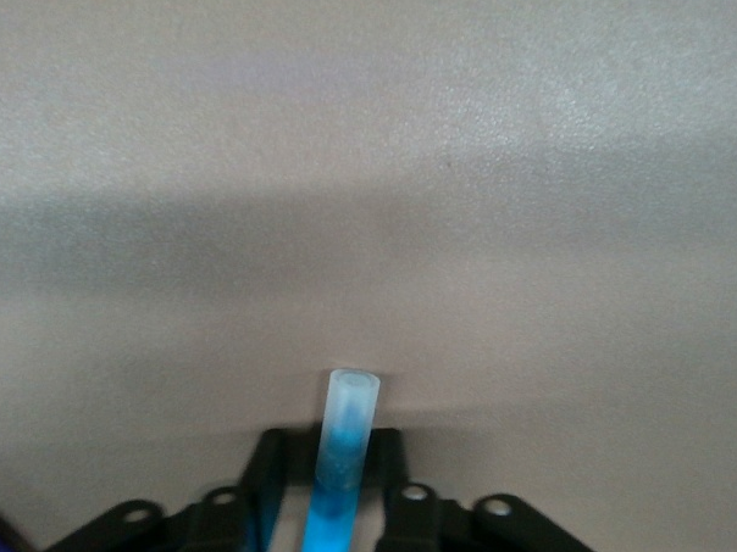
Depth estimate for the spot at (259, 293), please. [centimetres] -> 14.5cm.
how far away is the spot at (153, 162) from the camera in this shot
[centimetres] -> 13.7cm.
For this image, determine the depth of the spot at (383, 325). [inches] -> 5.8in.
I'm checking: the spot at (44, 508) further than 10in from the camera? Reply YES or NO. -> NO.
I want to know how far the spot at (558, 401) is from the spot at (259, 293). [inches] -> 4.0in.
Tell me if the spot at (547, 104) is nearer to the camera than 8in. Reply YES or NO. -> YES.
